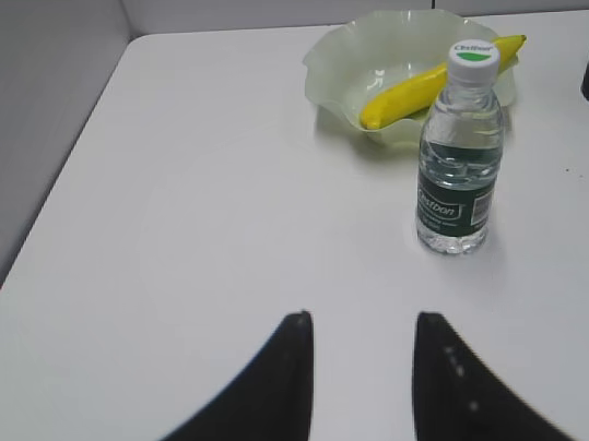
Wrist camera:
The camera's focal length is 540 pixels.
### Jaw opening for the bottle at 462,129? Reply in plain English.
roughly 2.1 in

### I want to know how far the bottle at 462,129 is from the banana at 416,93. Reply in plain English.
Best guess: 7.8 in.

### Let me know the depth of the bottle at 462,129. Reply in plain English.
About 13.7 in.

